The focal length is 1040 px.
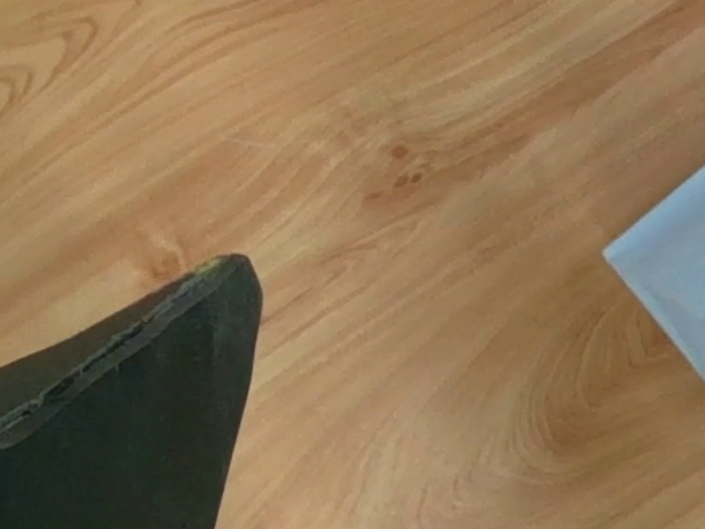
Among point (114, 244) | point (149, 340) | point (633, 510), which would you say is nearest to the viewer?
point (149, 340)

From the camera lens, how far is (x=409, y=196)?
38.1cm

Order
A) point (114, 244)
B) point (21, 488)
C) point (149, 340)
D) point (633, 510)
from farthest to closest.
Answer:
point (114, 244) > point (633, 510) > point (149, 340) > point (21, 488)

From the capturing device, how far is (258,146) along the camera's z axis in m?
0.391

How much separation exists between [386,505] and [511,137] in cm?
13.7

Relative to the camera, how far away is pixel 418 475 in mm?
373

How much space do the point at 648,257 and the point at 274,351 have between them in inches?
5.36

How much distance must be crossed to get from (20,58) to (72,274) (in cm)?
8.4

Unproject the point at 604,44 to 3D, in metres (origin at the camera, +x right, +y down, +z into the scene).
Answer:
(0.093, -0.082, 0.373)

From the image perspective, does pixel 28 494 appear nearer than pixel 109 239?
Yes

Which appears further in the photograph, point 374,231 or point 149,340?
point 374,231

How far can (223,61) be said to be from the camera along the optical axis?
39.6 cm

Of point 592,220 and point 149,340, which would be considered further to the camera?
point 592,220

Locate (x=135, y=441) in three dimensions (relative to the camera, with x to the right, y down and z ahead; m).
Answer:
(-0.021, 0.018, 0.114)

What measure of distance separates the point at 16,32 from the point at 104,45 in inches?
1.32

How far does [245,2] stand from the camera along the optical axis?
396 millimetres

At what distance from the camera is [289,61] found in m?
0.392

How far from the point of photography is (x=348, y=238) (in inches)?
15.09

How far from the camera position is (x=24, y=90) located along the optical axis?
407 millimetres

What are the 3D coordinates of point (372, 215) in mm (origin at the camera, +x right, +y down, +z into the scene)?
(8, -18, 382)

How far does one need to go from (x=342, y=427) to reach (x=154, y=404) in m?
0.264

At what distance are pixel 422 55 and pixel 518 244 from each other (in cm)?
7.9

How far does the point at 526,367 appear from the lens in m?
0.370
